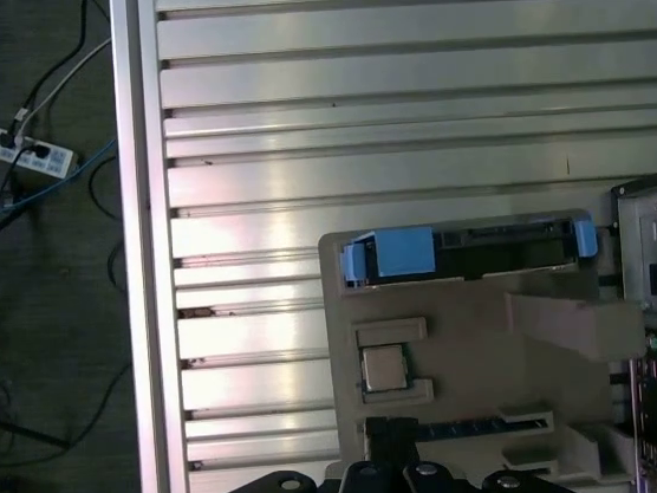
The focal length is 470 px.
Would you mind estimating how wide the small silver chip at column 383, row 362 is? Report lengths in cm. about 3.1 centimeters
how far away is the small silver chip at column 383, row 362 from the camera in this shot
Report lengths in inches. about 14.0 inches
